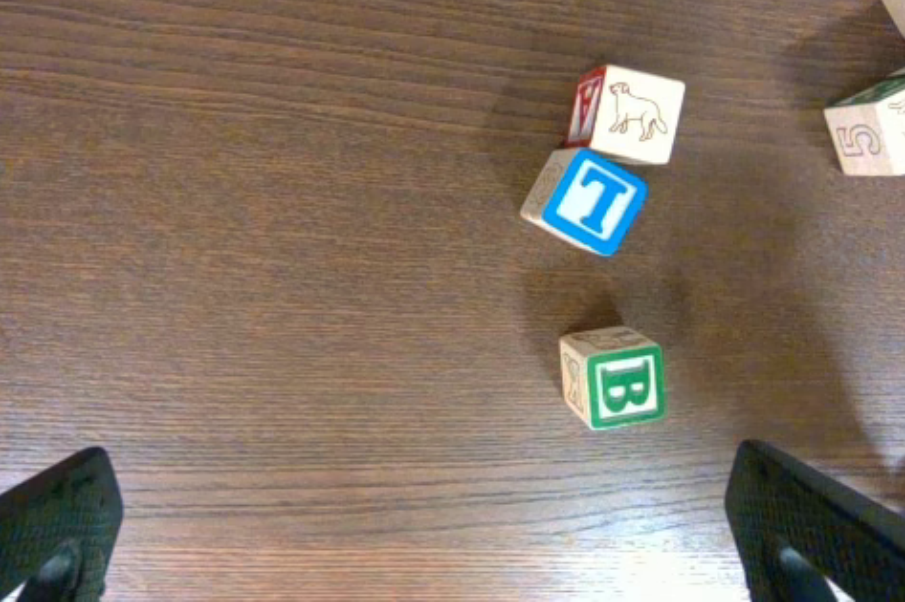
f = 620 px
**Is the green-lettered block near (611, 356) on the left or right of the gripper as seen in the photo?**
right

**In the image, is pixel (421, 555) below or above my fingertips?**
below

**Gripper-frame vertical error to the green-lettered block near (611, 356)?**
6.3 cm down

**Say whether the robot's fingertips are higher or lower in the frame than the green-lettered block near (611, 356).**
lower

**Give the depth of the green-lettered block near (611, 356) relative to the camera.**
about 23.2 cm

